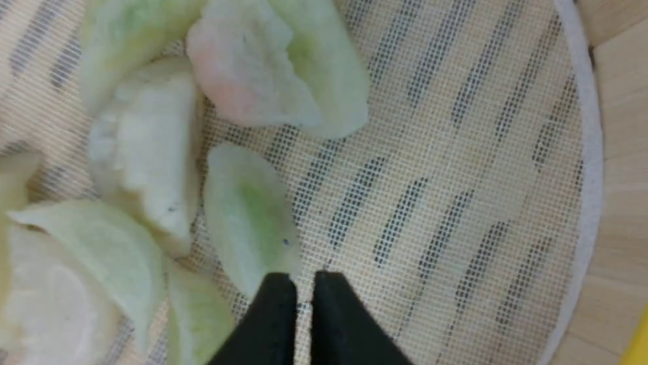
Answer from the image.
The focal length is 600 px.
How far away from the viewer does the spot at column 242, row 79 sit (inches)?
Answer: About 5.7in.
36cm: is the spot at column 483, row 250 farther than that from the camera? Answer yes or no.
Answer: no
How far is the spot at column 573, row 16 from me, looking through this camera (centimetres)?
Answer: Its depth is about 18.6cm.
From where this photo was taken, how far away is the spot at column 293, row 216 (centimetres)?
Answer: Depth: 17.8cm.
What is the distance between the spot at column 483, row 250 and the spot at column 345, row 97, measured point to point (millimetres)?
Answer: About 67mm.
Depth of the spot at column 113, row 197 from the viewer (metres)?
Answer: 0.162m.
